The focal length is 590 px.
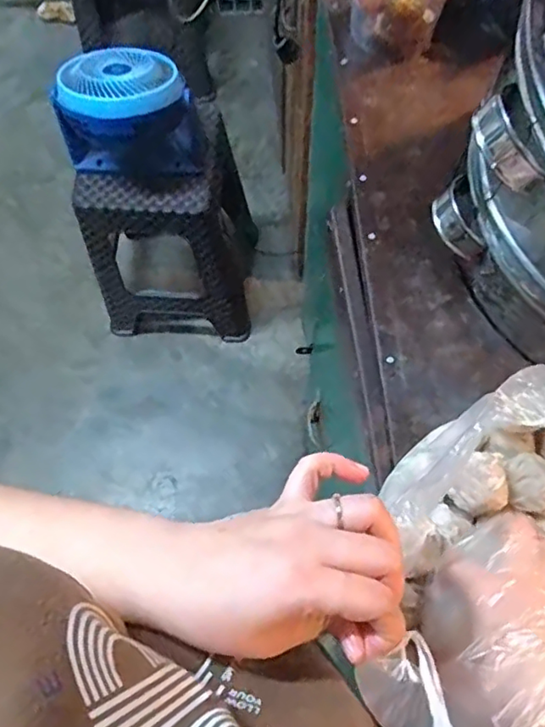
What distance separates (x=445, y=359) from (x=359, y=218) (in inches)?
6.70

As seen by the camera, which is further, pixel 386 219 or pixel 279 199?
pixel 279 199

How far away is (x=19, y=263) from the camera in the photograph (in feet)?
5.62

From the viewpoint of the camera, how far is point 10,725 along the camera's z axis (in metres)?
0.17

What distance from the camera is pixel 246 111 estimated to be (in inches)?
75.77

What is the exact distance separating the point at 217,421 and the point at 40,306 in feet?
1.93

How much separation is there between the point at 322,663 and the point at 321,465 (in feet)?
0.35

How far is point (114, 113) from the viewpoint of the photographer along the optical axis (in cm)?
102.9

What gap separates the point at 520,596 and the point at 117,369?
1387mm

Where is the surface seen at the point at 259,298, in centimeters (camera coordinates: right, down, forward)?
(-3.4, -18.1, 171.0)

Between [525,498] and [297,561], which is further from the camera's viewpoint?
[525,498]

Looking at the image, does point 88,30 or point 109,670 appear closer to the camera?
point 109,670

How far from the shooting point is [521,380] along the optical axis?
0.34 meters

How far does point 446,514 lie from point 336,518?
0.490 ft

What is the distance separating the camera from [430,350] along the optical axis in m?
0.55

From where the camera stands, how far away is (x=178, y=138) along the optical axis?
1.15 meters

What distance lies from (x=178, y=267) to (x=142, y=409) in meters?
0.47

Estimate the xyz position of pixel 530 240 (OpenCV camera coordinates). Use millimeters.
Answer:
(228, -108, 522)

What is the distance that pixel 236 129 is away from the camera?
1872mm

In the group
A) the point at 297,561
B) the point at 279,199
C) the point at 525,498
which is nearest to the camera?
the point at 297,561

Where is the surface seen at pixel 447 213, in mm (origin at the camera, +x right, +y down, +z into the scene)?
(157, -133, 533)

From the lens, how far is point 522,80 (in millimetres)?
422

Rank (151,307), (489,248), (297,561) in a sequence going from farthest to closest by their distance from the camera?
1. (151,307)
2. (489,248)
3. (297,561)
